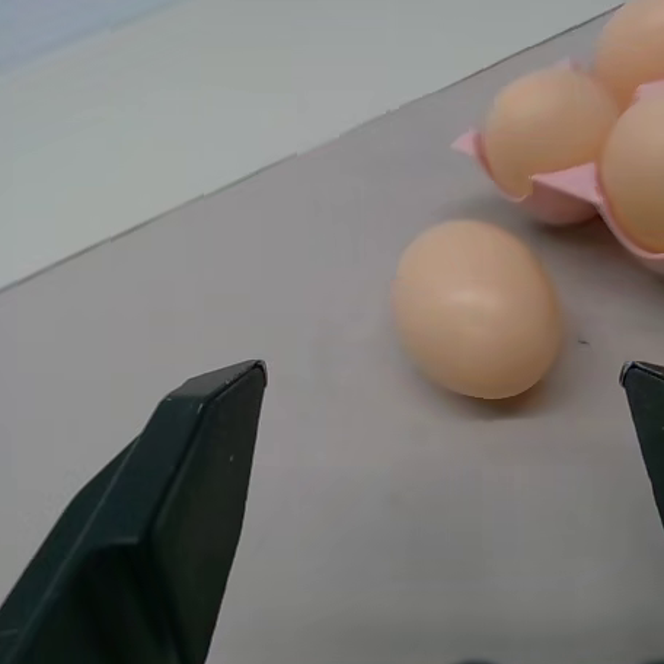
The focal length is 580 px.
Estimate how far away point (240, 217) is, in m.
0.229
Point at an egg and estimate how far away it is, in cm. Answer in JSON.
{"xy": [475, 305], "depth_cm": 12.6}
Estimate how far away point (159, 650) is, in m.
0.065
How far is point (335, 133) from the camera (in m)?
0.259
